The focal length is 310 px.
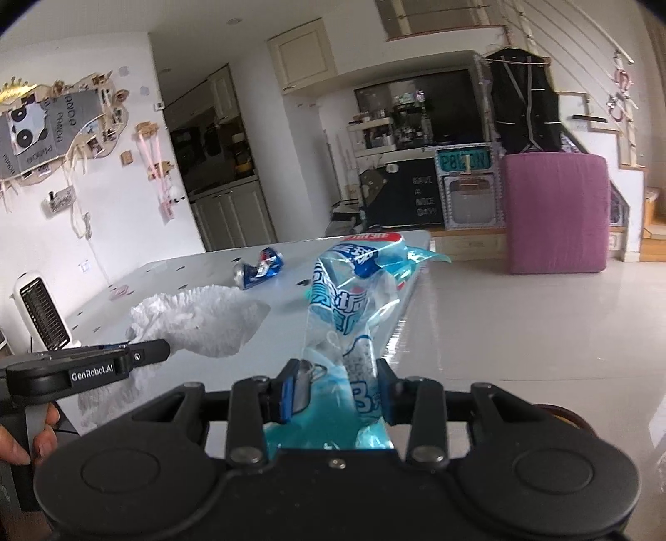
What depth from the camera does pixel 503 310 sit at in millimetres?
1543

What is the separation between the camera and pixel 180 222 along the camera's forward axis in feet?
4.671

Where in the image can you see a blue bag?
(354,300)

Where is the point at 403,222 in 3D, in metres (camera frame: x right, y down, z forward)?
(0.471, -0.495, 2.283)

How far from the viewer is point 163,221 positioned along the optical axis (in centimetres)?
132.9

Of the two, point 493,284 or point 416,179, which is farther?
point 416,179

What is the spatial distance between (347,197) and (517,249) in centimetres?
159.4

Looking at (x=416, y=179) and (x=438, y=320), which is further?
(x=416, y=179)

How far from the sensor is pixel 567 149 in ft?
4.712

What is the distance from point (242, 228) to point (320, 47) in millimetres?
1782

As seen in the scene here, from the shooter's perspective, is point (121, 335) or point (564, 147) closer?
point (121, 335)

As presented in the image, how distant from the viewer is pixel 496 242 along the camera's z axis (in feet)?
6.526

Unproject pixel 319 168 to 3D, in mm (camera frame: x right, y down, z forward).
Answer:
(-186, -1017, 2512)

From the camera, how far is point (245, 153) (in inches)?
99.27

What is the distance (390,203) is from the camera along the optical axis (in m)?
2.266

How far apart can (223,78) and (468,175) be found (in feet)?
7.142

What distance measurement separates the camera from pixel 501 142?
162.0 cm

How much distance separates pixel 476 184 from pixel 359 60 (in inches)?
45.87
